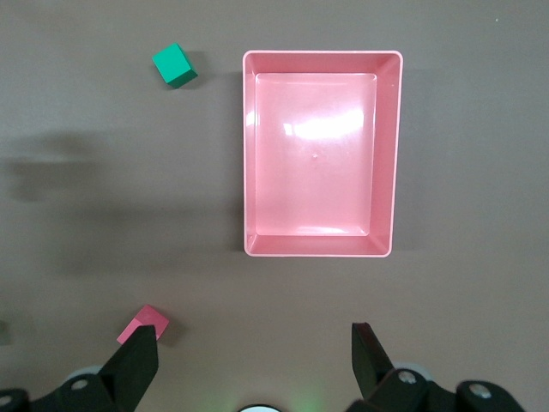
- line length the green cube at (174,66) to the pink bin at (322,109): 10.4 inches
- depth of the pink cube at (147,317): 25.7 inches
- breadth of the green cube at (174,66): 2.1 inches
